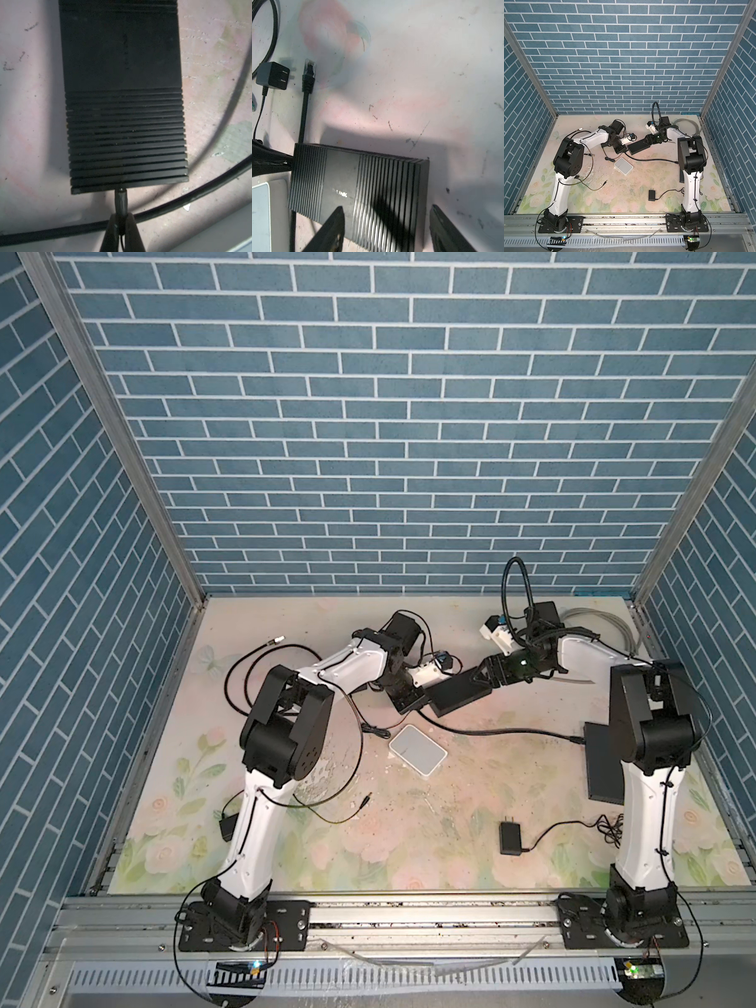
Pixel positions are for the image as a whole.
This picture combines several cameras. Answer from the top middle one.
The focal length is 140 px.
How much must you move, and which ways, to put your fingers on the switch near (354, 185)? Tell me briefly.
2.3 cm left, 0.2 cm up and 2.1 cm forward, gripper frame.

